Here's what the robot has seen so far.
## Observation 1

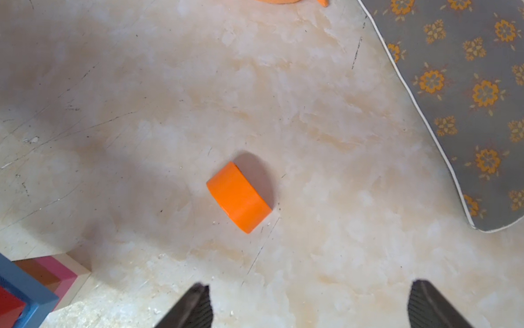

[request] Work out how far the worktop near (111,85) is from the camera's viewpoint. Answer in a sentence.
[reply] The worktop near (111,85) has a depth from the camera of 34.6 centimetres.
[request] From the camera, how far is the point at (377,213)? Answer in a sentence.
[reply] The estimated depth of the point at (377,213) from the camera is 30.0 centimetres.
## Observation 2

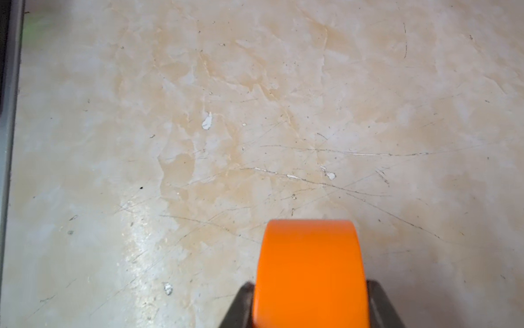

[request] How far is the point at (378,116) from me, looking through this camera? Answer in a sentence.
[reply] Measured from the camera, the point at (378,116) is 26.2 centimetres away.
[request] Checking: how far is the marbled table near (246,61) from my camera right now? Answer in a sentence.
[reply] The range from the camera to the marbled table near (246,61) is 29.6 centimetres.
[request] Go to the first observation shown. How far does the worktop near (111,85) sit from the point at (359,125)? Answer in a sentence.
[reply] As the crow flies, the point at (359,125) to the worktop near (111,85) is 27.5 centimetres.
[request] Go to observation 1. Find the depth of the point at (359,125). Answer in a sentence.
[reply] The point at (359,125) appears at a camera distance of 31.7 centimetres.
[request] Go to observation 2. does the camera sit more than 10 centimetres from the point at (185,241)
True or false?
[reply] True
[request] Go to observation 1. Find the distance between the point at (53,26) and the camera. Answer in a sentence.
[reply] The picture puts the point at (53,26) at a depth of 36.5 centimetres.
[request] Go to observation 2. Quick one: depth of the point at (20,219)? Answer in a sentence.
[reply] The picture puts the point at (20,219) at a depth of 25.8 centimetres.
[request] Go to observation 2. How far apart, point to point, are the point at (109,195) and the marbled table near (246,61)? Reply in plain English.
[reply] Straight-line distance, the point at (109,195) to the marbled table near (246,61): 16.1 centimetres.
